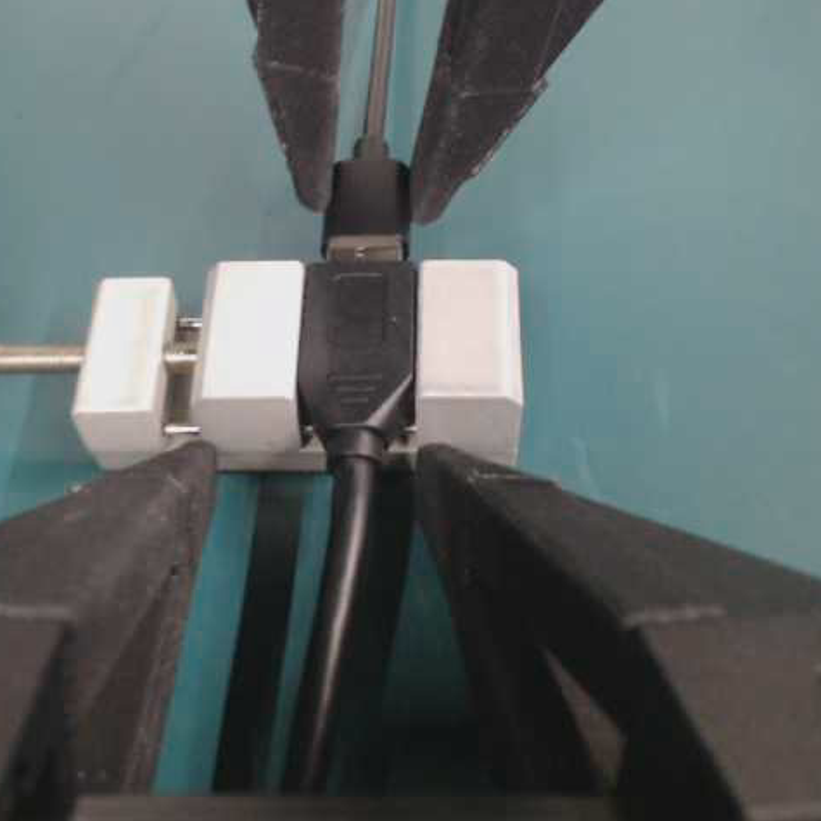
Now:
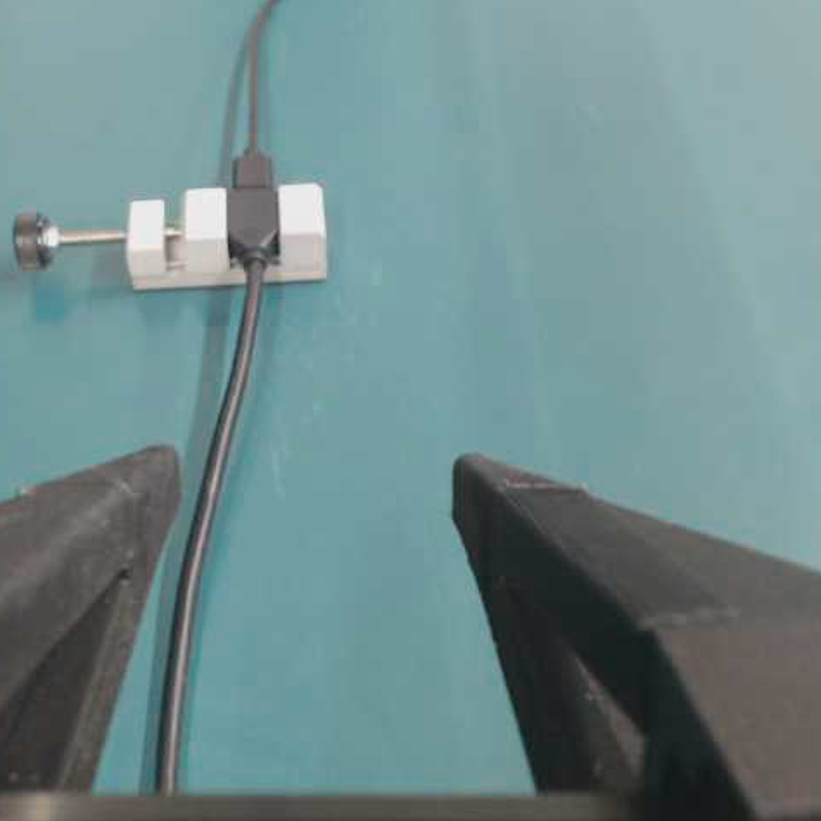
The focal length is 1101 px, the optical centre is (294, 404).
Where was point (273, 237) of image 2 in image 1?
[402, 395]
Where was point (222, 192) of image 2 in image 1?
[294, 271]
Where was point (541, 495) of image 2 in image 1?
on the gripper
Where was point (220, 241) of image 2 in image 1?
[281, 401]
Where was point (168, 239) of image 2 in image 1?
[171, 373]
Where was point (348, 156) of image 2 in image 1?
[550, 163]
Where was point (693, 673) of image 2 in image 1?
on the gripper
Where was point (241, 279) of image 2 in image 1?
[324, 469]
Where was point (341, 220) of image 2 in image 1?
[538, 311]
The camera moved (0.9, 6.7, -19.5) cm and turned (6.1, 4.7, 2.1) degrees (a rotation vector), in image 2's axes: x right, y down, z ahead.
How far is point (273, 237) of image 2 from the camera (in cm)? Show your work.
Match in image 1: (402, 395)
Lens distortion: small
Corrected for the turn = (402, 395) rotated by (-6.1, -4.7, -2.1) degrees = (313, 510)
Parallax in y = 510 - 237 = 273 px
Pixels from centre = 510 - 404 = 106 px
Depth = (focal length * move down - pixels from centre * move ahead) / parallax = (1101 * 6.7 - 106 * (-19.5)) / 273 = (7376.7 - (-2067)) / 273 = 9443.7 / 273 = 34.6 cm
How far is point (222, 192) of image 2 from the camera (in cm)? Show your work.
Match in image 1: (294, 271)
Lens distortion: small
Corrected for the turn = (294, 271) rotated by (-6.1, -4.7, -2.1) degrees = (201, 390)
Parallax in y = 390 - 192 = 198 px
Pixels from centre = 390 - 404 = -14 px
Depth = (focal length * move down - pixels from centre * move ahead) / parallax = (1101 * 6.7 - (-14) * (-19.5)) / 198 = (7376.7 - 273) / 198 = 7103.7 / 198 = 35.9 cm
